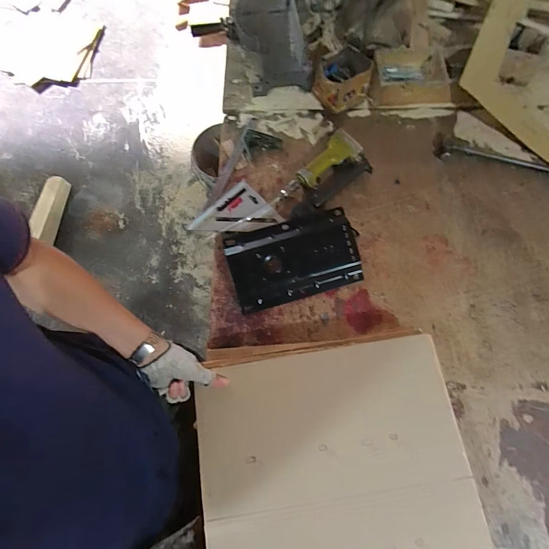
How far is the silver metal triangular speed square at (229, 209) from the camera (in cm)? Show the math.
Edge pixels: (193, 220), (284, 220)
True size ≈ 21.2 cm
Size in the image = 284 − 193 = 91 px
Focal length ≈ 300 px
Depth = focal length × true size / size in the image = 300 × 21.2 / 91 = 69.9 cm
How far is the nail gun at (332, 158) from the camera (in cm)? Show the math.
Edge pixels: (341, 129), (273, 204)
True size ≈ 23.8 cm
Size in the image = √((341 − 273)² + (204 − 129)²) = 101 px
Depth = focal length × true size / size in the image = 300 × 23.8 / 101 = 70.7 cm
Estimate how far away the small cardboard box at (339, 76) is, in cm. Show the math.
Edge pixels: (343, 48), (342, 112)
True size ≈ 16.4 cm
Size in the image = √((343 − 342)² + (112 − 48)²) = 64 px
Depth = focal length × true size / size in the image = 300 × 16.4 / 64 = 76.9 cm
